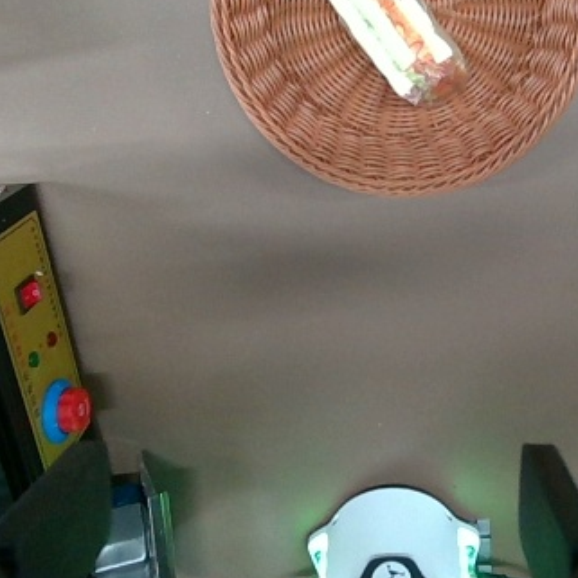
Prompt: what's the forward distance to the sandwich from the fingertips along the gripper's axis
Write N/A for anything that's not in the picture.
Response: 34.9 centimetres.

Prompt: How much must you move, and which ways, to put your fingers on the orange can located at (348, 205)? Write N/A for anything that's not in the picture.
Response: N/A

